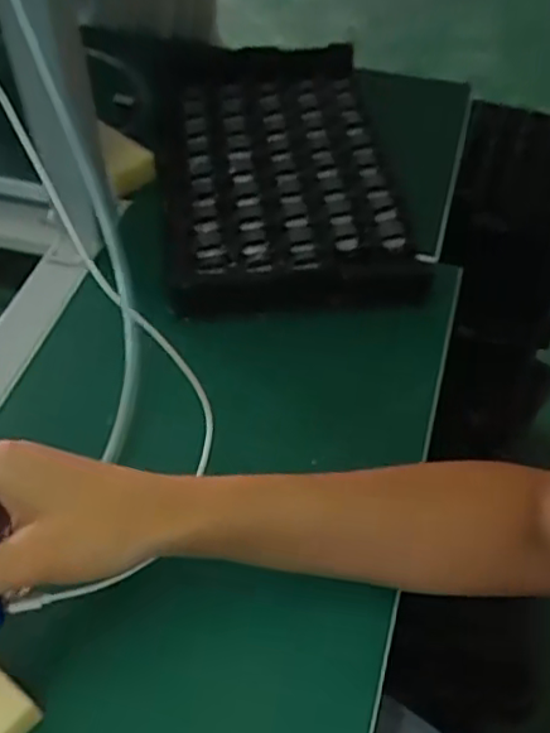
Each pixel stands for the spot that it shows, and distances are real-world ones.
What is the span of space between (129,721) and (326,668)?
113 mm

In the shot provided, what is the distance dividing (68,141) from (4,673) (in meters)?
0.34

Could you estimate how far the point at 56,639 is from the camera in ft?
1.32

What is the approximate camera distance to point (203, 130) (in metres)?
0.73

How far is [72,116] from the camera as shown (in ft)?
1.66

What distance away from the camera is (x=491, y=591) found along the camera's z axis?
1.425ft

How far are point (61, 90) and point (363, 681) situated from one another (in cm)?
41.6

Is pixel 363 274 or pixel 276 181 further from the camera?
pixel 276 181

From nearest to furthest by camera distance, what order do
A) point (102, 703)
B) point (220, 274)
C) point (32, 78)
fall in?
point (102, 703)
point (32, 78)
point (220, 274)

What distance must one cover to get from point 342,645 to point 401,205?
1.260 ft

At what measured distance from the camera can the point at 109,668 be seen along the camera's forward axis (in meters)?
0.40

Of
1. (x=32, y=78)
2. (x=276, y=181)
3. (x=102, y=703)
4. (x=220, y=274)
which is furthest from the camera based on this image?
(x=276, y=181)

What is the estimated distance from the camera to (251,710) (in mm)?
402

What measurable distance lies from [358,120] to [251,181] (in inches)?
5.75

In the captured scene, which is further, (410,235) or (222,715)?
(410,235)

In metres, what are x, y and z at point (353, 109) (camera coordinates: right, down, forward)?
(0.077, -0.250, 0.750)

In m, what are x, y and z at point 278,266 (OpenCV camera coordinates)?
(0.003, -0.076, 0.585)

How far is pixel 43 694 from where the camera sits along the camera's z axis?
39.4 centimetres

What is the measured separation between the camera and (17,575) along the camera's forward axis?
1.104ft

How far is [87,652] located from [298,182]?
1.408 ft

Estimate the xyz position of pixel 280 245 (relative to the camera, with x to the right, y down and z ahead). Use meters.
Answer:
(0.005, -0.098, 0.617)

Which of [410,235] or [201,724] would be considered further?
[410,235]

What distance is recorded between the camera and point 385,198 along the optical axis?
2.145 feet
